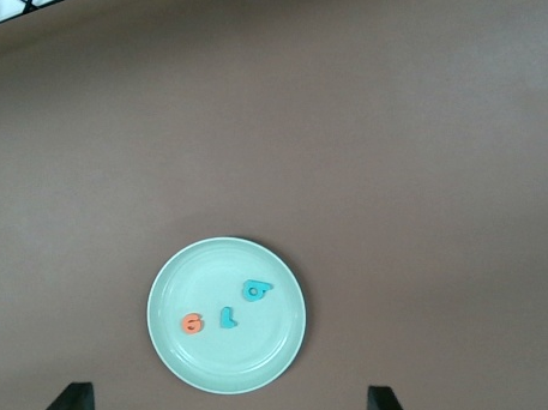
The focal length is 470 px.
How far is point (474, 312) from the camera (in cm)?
57.9
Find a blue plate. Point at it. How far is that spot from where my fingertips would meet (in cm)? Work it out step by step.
Where the fingertips would meet: pixel (234, 396), depth ≈ 16.4 cm
Blue plate: pixel (229, 282), depth ≈ 59.5 cm
Forward = object depth - fingertip depth = 59.5 - 16.4 = 43.1 cm
Right of the fingertips ≈ -3.5 cm
Down from the fingertips ≈ 1.1 cm
Straight-line distance = √(forward² + right² + down²) = √(43.1² + (-3.5)² + 1.1²) = 43.3 cm
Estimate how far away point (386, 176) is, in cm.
57.6
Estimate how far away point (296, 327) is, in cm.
58.0
